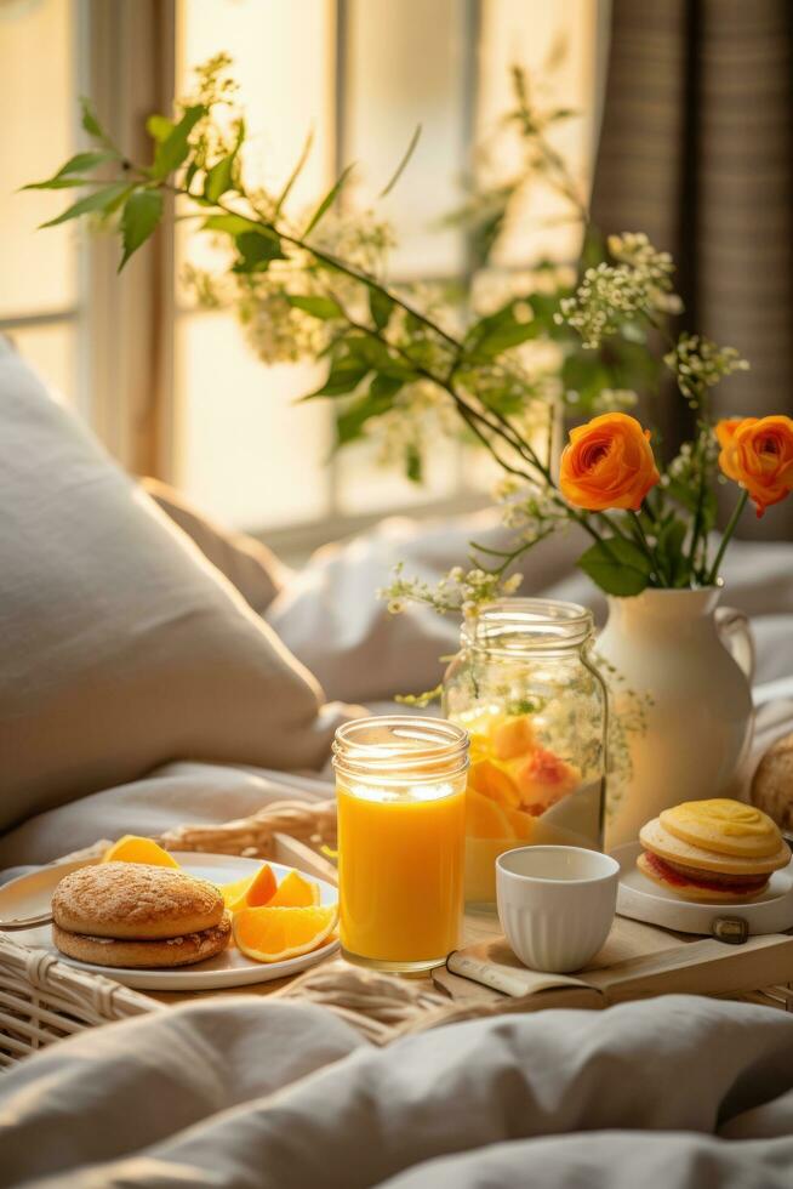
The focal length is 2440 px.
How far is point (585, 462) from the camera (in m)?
1.347
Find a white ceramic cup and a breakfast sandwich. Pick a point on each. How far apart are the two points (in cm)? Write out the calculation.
White ceramic cup: pixel (555, 904), depth ≈ 125.7 cm
Breakfast sandwich: pixel (138, 916), depth ≈ 126.9 cm
Difference across the image ≈ 21.6 cm
Depth difference = 126.9 − 125.7 = 1.2 cm
Distance = √(difference across the image² + depth difference²) = √(21.6² + 1.2²) = 21.6 cm
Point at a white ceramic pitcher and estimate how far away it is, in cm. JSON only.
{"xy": [682, 699], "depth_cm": 147.2}
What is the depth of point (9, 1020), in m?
1.304
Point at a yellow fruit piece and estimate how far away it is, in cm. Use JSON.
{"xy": [283, 931], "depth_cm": 132.9}
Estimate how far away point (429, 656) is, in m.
1.912
